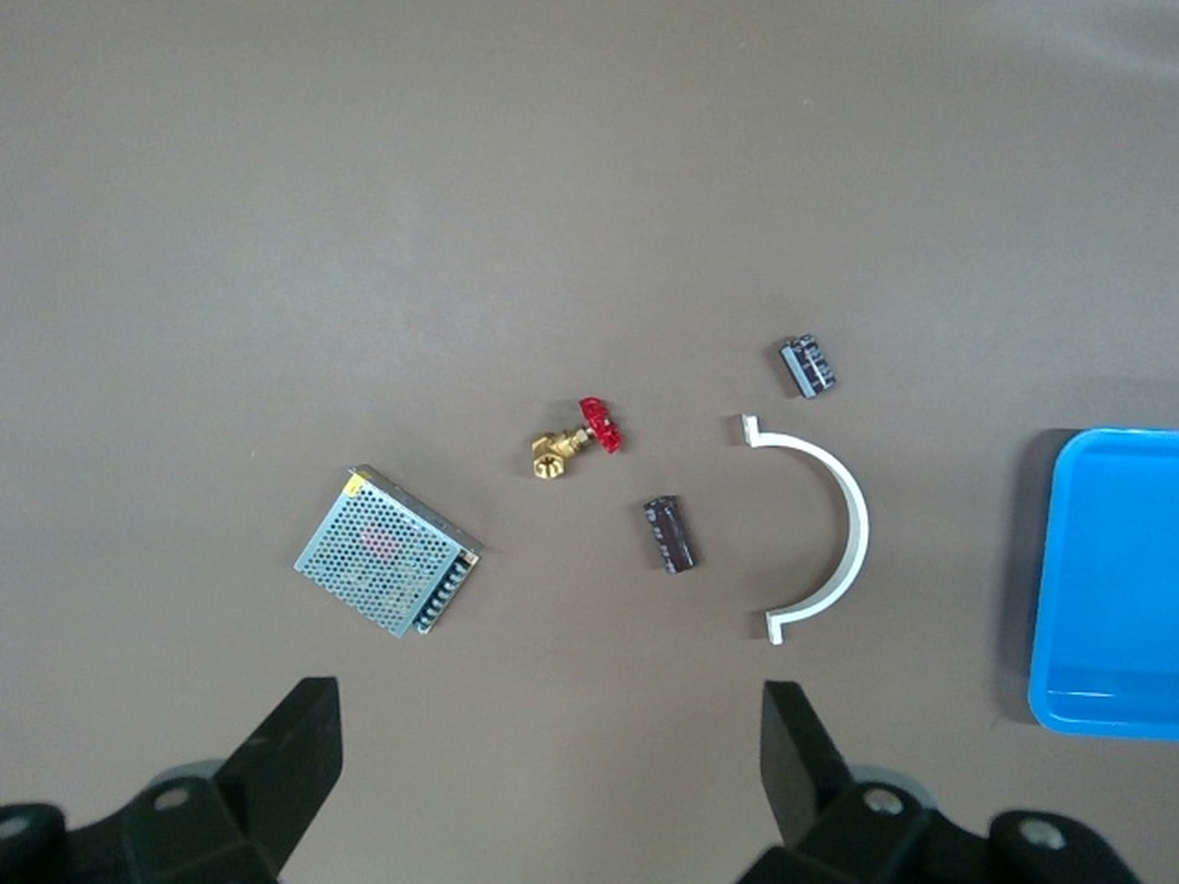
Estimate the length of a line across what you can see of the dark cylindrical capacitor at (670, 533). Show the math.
Actual span: about 6.5 cm
Endpoints: (658, 498), (683, 570)
Span in pixels = sqrt((683 - 658)^2 + (570 - 498)^2) = 76 px
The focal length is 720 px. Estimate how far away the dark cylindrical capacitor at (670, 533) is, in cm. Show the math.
Depth = focal length * actual span / span in pixels = 720 * 6.5 / 76 = 61.6 cm
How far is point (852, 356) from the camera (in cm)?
61.0
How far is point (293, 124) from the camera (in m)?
0.600
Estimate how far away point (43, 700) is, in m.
0.660
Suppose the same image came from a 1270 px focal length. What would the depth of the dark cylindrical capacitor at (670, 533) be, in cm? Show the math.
Depth = focal length * actual span / span in pixels = 1270 * 6.5 / 76 = 108.6 cm
